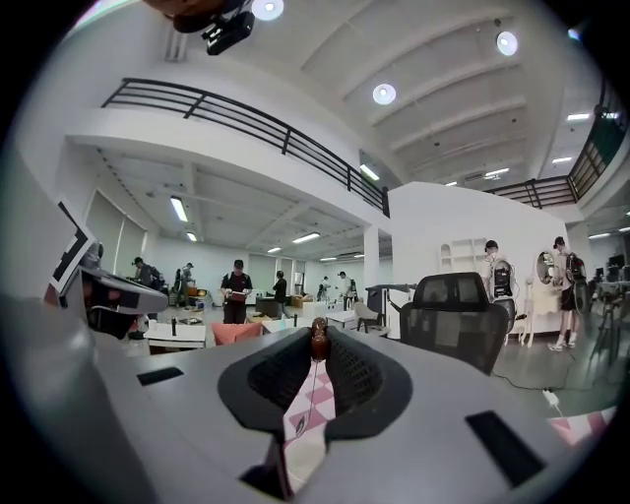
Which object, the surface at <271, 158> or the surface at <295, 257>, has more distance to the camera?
The surface at <295, 257> is farther.

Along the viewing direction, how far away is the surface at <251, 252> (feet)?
The depth is 22.2 feet.

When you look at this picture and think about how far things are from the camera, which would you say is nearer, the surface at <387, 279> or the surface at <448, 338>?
The closer one is the surface at <448, 338>.

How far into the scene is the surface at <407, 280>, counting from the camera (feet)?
About 10.9 feet from the camera.

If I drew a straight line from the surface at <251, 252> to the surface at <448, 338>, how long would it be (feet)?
The distance is about 24.2 feet.

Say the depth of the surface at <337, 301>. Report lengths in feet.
Its depth is about 18.9 feet.

